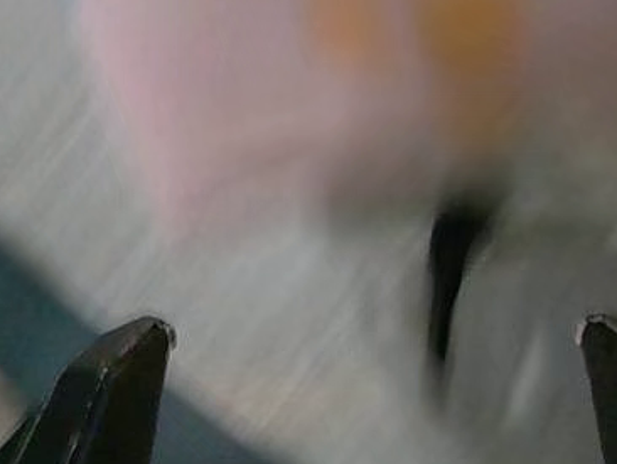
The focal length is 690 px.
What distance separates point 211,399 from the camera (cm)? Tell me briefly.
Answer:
Point 211,399 sits about 68.9 centimetres away.
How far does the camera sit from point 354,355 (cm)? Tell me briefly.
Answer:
That's 68.3 centimetres.
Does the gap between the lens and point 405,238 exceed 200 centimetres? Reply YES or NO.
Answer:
NO.
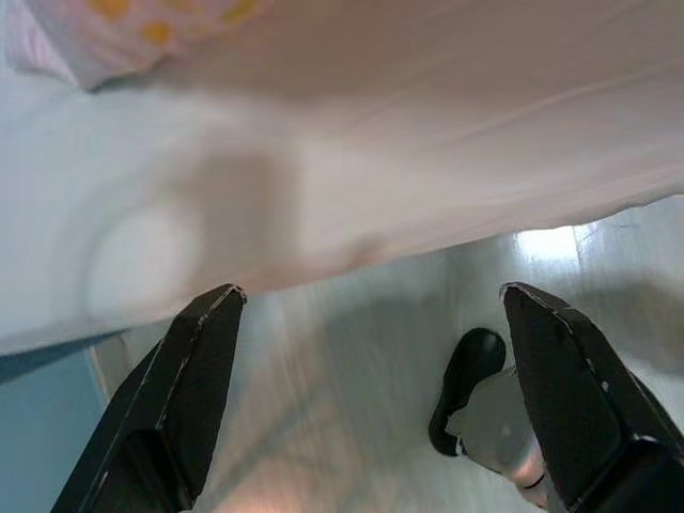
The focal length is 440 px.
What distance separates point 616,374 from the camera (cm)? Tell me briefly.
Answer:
Point 616,374 sits about 7.3 centimetres away.
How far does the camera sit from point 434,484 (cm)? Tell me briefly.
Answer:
That's 66.8 centimetres.
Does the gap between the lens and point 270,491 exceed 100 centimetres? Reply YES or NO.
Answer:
NO.
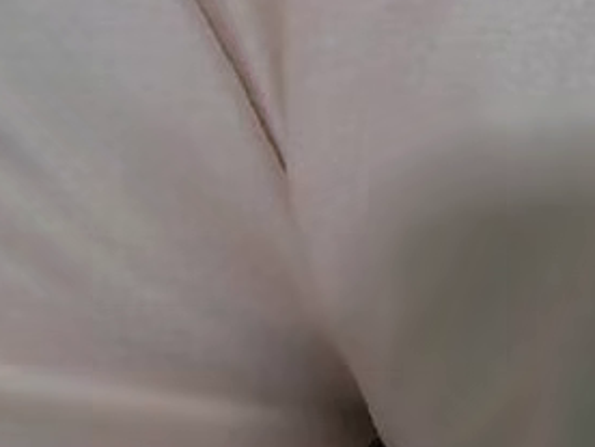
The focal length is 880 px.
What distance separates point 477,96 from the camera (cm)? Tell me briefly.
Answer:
Point 477,96 sits about 7.1 centimetres away.
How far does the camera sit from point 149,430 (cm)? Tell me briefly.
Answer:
That's 9.5 centimetres.
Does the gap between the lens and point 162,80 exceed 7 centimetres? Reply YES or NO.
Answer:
YES.
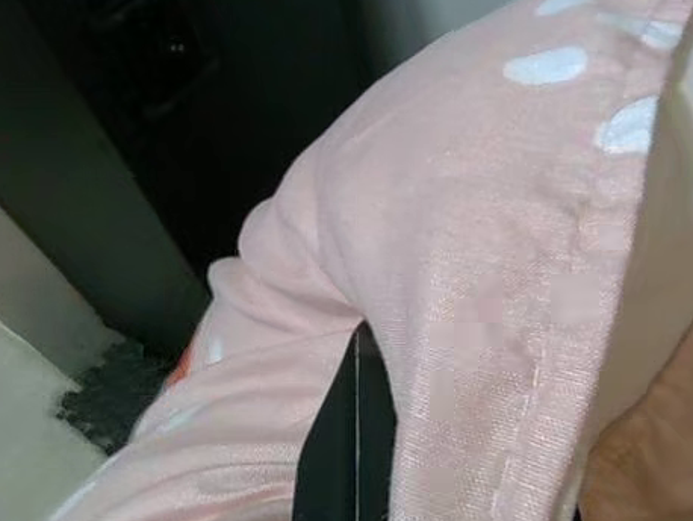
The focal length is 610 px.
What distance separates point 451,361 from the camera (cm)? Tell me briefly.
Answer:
Point 451,361 sits about 6.9 centimetres away.
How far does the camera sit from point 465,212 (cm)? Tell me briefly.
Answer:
That's 7.9 centimetres.
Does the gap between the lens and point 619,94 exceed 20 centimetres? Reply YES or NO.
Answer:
NO.
